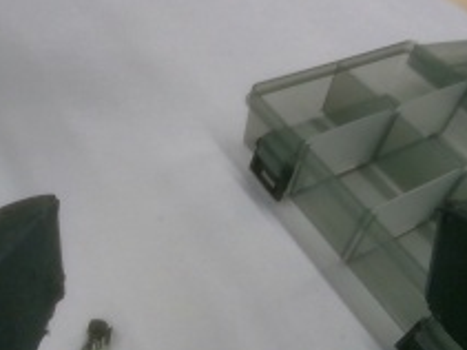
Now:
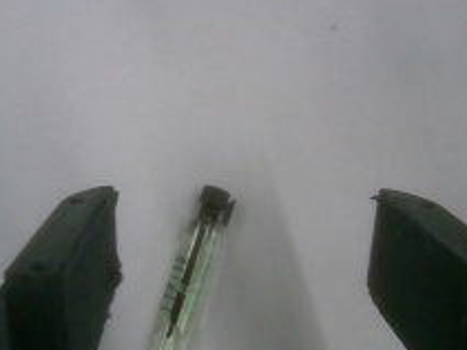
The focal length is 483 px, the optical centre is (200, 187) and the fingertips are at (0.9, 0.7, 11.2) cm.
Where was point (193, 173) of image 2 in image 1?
[82, 315]
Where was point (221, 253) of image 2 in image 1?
out of view
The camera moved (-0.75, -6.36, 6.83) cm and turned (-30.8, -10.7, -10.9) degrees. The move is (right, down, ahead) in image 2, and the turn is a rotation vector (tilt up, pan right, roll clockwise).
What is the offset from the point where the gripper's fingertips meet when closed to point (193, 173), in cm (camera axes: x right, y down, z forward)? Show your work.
In image 1: (82, 315)
Lens distortion: small
With the camera's turn undone = (82, 315) rotated by (30.8, 10.7, 10.9) degrees = (179, 34)
Shift in y = 34 - 173 = -139 px
Pixels from centre = 34 - 187 = -153 px
Depth = (focal length * move down - pixels from centre * move ahead) / shift = (483 * (-6.36) - (-153) * 6.83) / (-139) = (-3071.88 - (-1044.99)) / (-139) = -2026.89 / (-139) = 14.6 cm
Right of the camera = (x - centre x) * depth / focal length = (193 - 200) * 14.6 / 483 = -0.2 cm
Down from the camera = (y - centre y) * depth / focal length = (173 - 187) * 14.6 / 483 = -0.4 cm
Offset = (right, down, depth) - fingertips = (-0.2, -0.4, 14.6) - (0.9, 0.7, 11.2) = (-1.1, -1.1, 3.4) cm
Between the fingers? no
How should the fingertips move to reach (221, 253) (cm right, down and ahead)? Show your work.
In image 1: out of view, so can't triangulate
Depth ~ 14.2 cm
Right of the camera = (x - centre x) * depth / focal length = (221 - 200) * 14.2 / 483 = 0.6 cm
Down from the camera = (y - centre y) * depth / focal length = (253 - 187) * 14.2 / 483 = 1.9 cm
Offset = (right, down, depth) - fingertips = (0.6, 1.9, 14.2) - (0.9, 0.7, 11.2) = (-0.3, 1.2, 3.0) cm
Between the fingers? no
